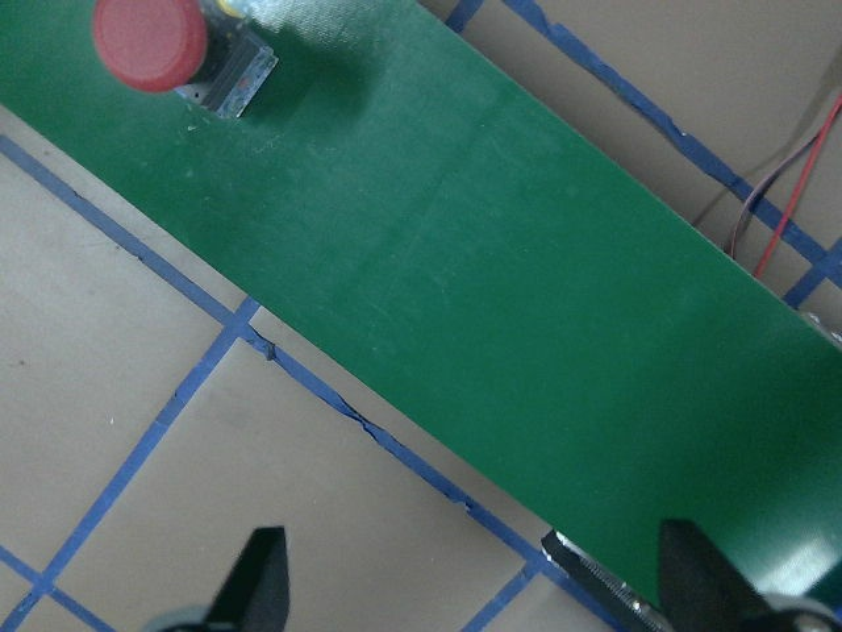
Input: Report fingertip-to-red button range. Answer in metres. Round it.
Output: 0.19
